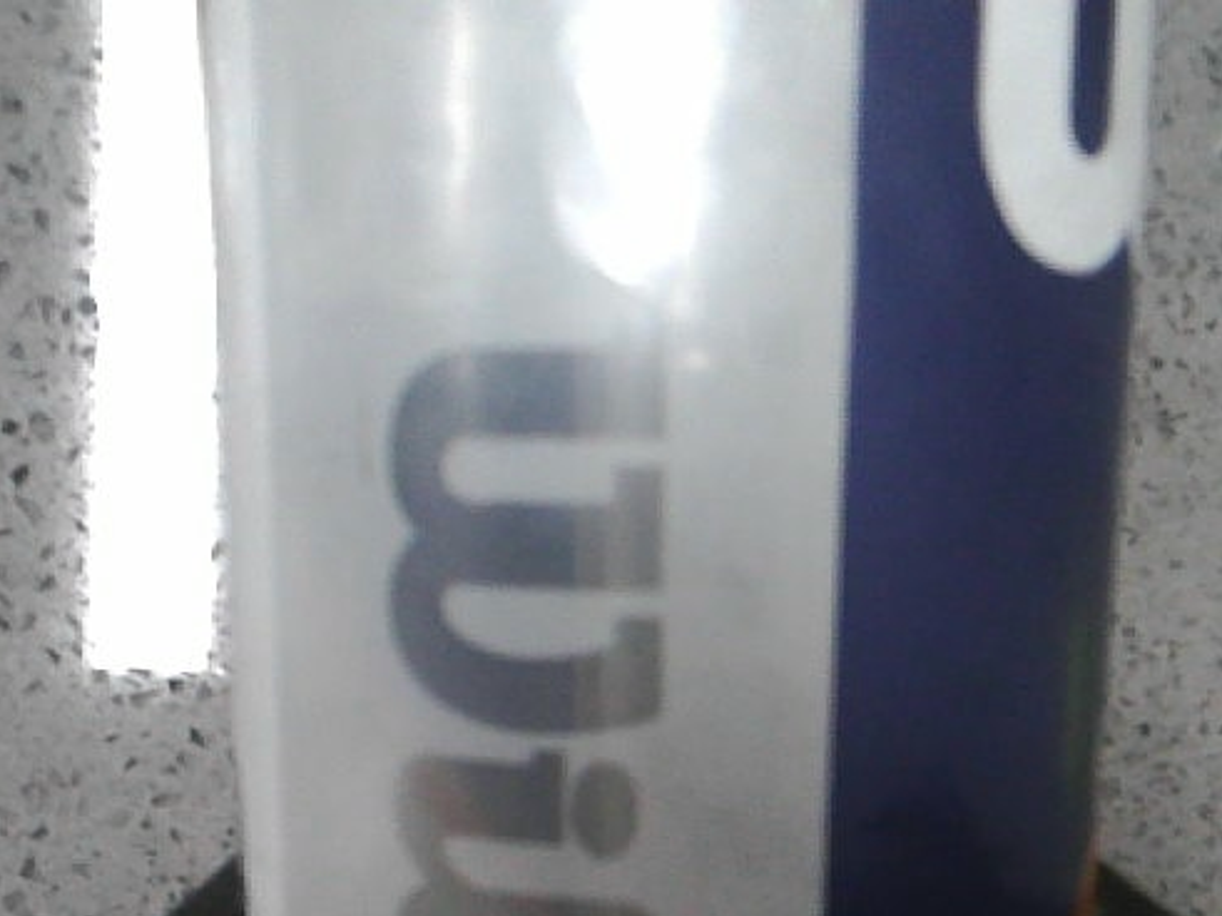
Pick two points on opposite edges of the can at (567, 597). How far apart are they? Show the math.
True size ≈ 5.0 cm
Edges: (232, 597), (1106, 597)
Size in pixels = 1106 - 232 = 874 px
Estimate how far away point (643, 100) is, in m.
0.058
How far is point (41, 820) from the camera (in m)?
0.149
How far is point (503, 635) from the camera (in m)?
0.064
